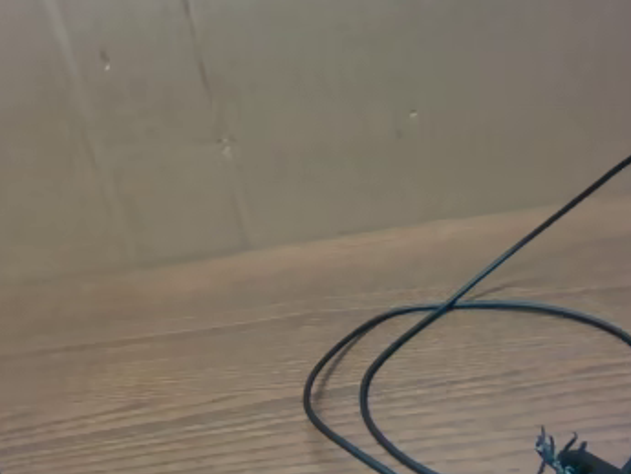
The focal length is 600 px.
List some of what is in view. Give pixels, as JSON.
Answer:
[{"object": "cable", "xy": [507, 308]}]

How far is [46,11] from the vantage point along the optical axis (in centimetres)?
57.3

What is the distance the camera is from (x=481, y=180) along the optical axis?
604mm

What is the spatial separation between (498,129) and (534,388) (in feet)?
0.948

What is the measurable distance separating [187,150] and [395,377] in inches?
13.36

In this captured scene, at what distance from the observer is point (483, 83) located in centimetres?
56.7

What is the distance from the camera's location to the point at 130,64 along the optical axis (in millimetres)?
587

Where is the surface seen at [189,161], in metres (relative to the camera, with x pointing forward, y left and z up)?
(0.623, 0.134, 0.079)

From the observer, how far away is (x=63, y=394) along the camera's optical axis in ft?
1.524

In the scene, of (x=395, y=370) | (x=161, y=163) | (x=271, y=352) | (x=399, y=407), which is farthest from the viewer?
(x=161, y=163)

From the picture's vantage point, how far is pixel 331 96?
583mm

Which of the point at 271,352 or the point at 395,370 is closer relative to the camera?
the point at 395,370

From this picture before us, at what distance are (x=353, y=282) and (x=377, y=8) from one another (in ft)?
0.815

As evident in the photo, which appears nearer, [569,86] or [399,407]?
[399,407]

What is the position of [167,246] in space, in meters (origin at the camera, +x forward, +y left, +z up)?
(0.666, 0.170, -0.010)

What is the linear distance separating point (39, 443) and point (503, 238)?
1.406ft

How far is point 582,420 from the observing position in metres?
0.343

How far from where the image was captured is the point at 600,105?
1.861 feet
